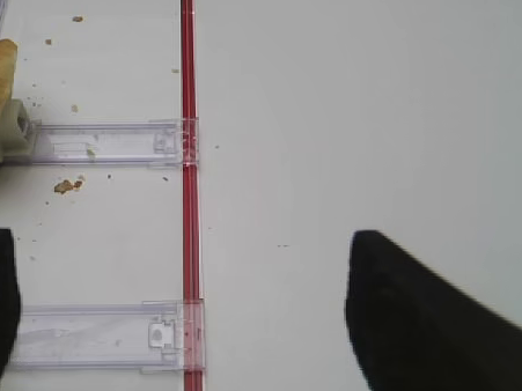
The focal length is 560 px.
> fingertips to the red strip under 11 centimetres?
no
